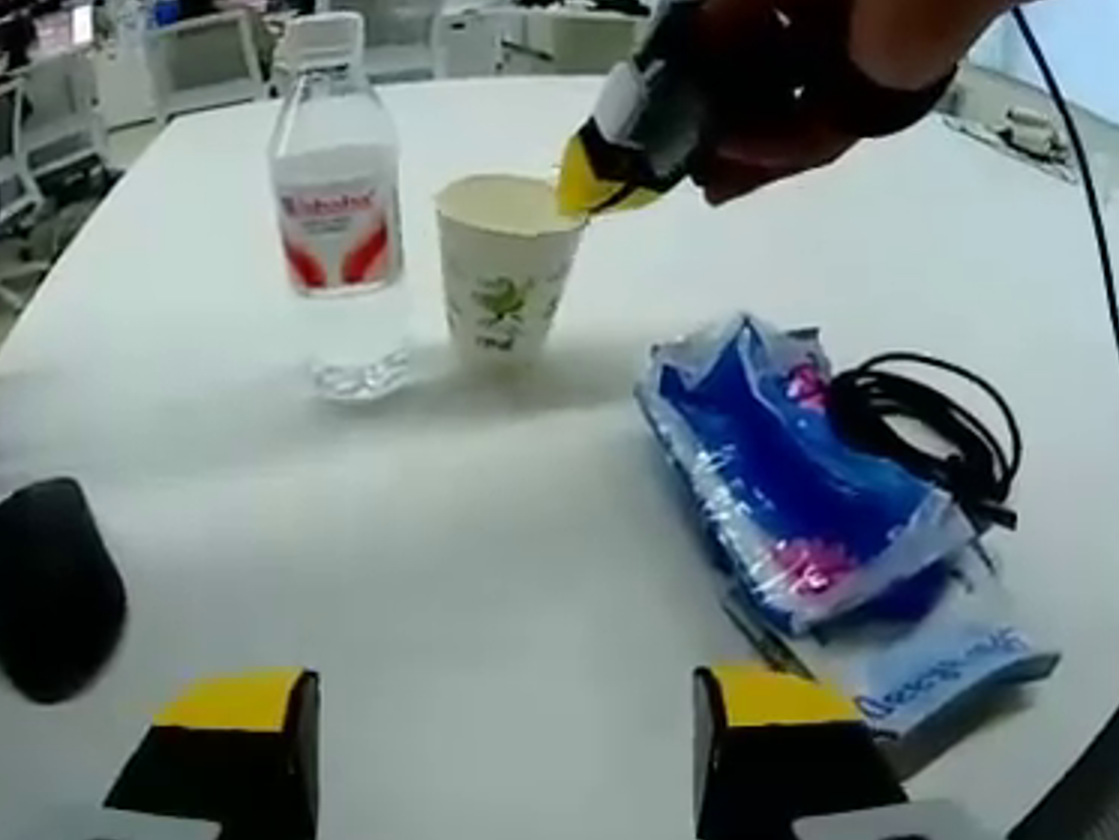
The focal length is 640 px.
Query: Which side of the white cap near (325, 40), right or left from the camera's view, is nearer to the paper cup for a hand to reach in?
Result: right
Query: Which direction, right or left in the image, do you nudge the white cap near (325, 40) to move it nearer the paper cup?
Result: right
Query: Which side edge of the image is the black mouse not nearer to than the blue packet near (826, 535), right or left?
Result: right
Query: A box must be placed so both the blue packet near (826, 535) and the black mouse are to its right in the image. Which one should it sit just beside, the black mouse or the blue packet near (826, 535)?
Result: the black mouse
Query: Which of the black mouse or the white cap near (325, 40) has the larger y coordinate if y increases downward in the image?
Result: the black mouse
